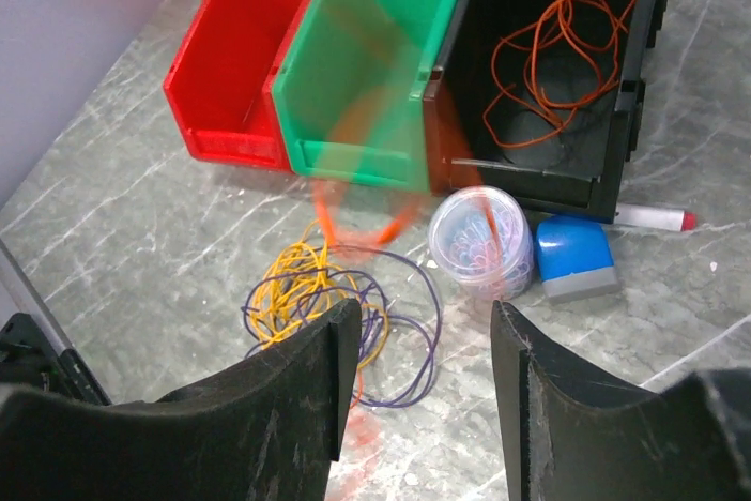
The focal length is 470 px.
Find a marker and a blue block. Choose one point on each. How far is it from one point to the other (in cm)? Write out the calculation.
Marker: at (662, 218), depth: about 28.1 cm
Blue block: at (575, 257), depth: about 27.8 cm
Difference in the image plane: about 5.9 cm
Depth difference = 28.1 - 27.8 = 0.3 cm
Distance = sqrt(difference in the image plane^2 + depth difference^2) = sqrt(5.9^2 + 0.3^2) = 5.9 cm
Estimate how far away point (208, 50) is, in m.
0.394
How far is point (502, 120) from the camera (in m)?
0.345
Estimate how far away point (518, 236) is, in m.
0.261
